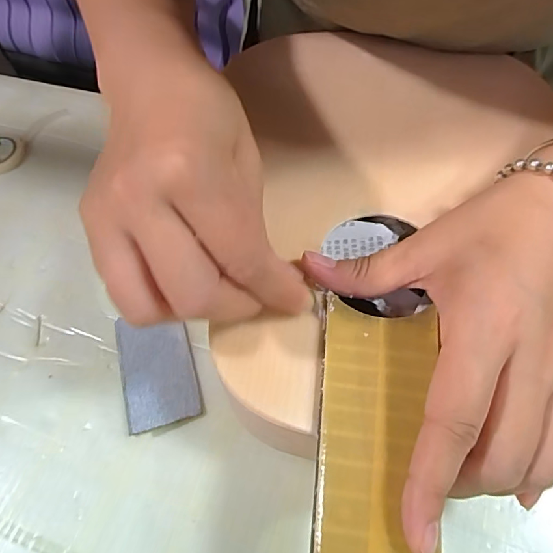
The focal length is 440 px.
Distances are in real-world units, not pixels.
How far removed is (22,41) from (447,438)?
5.138 ft

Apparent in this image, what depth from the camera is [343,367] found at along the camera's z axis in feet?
0.593

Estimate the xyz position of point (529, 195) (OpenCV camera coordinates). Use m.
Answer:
(0.100, -0.032, 0.176)

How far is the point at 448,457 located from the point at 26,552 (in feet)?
0.695

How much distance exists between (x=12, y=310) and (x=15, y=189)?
10.8 centimetres

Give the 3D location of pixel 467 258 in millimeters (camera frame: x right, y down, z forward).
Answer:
(73, -7, 169)

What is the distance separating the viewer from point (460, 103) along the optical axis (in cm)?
26.3

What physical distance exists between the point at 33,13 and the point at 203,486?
4.828ft

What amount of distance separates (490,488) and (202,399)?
0.154 metres

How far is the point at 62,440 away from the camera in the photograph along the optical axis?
0.818 ft

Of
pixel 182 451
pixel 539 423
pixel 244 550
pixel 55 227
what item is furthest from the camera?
pixel 55 227

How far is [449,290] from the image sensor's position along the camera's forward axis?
16.8cm

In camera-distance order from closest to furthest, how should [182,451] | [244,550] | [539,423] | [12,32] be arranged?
[539,423]
[244,550]
[182,451]
[12,32]

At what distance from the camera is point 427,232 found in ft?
0.626

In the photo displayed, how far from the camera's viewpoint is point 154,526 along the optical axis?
22.3 centimetres

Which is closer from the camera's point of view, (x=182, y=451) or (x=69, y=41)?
(x=182, y=451)

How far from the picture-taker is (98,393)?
263 mm

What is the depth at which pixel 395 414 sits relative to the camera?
17.1 cm

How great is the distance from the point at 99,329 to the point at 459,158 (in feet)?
0.782

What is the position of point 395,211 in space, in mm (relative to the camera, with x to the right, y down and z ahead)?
(61, -33, 226)

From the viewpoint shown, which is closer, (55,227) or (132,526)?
(132,526)

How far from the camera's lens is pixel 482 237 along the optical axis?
171 mm

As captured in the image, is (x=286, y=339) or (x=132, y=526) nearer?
(x=286, y=339)
